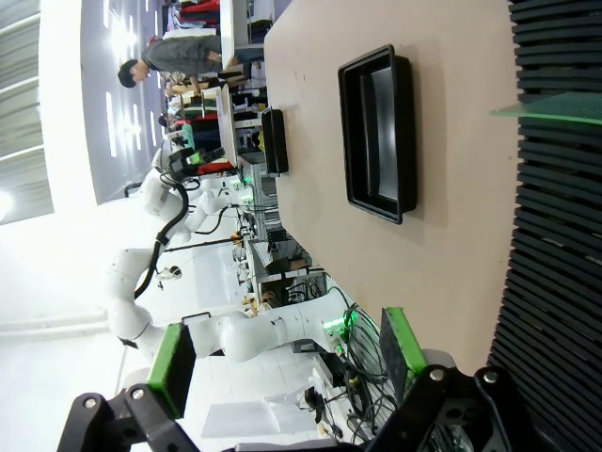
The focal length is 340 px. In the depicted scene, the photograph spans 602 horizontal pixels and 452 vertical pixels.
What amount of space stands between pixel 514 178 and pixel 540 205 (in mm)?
47

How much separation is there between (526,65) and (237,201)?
8.361 ft

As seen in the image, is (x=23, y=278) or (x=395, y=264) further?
(x=23, y=278)

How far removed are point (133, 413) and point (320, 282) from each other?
3.237 m

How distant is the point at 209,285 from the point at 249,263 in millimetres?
385

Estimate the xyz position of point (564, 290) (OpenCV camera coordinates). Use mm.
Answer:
(170, 36, 172)

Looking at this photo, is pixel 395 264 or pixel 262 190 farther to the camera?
pixel 262 190

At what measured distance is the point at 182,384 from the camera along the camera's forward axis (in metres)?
0.113

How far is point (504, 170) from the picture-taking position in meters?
0.235

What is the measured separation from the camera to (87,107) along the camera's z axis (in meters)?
3.548

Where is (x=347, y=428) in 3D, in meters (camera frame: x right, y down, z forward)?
(0.153, 0.664, 1.026)

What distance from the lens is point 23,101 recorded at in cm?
301.1

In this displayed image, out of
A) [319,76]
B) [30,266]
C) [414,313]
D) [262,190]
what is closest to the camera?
[414,313]

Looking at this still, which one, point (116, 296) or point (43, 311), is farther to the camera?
point (43, 311)

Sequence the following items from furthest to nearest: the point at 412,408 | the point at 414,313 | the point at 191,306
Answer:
the point at 191,306 → the point at 414,313 → the point at 412,408

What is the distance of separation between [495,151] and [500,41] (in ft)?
0.297

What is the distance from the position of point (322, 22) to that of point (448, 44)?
328 mm

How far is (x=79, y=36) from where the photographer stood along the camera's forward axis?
120.06 inches

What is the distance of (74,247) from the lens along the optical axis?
3.717 m

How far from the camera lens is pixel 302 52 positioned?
628mm

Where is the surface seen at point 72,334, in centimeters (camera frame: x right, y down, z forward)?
(-322.9, 140.9, 387.1)

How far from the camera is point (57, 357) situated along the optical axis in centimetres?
342.4

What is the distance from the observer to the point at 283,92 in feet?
2.676
